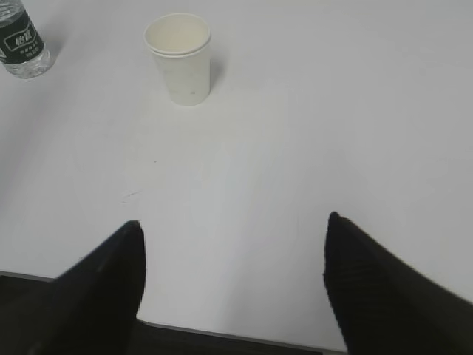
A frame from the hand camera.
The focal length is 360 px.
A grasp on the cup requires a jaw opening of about 6.2 cm.
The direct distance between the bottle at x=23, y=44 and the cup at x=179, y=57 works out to 22.7 cm.
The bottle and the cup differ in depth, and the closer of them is the cup.
